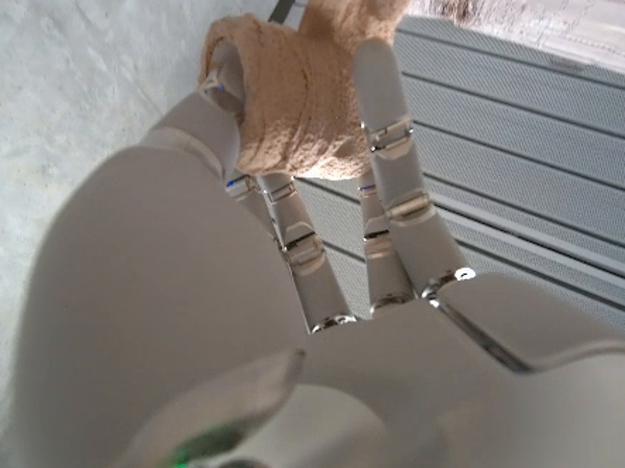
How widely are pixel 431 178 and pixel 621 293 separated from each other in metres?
0.720

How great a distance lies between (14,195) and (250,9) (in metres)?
1.197

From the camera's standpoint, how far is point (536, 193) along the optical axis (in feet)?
4.017

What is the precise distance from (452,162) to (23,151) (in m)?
1.393

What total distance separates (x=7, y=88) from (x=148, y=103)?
1.405ft

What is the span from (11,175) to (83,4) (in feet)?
1.430

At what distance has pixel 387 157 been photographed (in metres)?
0.109

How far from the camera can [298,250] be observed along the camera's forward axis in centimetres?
13.9

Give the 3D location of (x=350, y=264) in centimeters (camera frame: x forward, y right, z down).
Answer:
(121.4, 14.3, 10.8)

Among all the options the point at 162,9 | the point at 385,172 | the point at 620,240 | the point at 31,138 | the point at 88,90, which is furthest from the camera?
the point at 620,240

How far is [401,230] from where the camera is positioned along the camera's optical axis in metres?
0.107

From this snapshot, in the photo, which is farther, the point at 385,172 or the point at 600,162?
the point at 600,162

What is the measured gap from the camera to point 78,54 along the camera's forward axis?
2.642ft

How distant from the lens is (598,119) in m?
1.219

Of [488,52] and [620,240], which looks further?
[488,52]

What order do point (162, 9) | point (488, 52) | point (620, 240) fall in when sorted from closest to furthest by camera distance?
point (162, 9), point (620, 240), point (488, 52)

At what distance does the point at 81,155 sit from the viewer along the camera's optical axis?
0.900m

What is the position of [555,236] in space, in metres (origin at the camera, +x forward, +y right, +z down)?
(1.194, 0.875, 0.009)

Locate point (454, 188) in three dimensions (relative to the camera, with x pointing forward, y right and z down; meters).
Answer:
(1.285, 0.559, -0.165)

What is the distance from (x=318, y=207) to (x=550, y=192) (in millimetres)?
856

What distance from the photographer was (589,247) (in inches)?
45.97

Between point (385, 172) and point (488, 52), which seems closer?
point (385, 172)

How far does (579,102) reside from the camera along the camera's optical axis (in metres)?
1.243
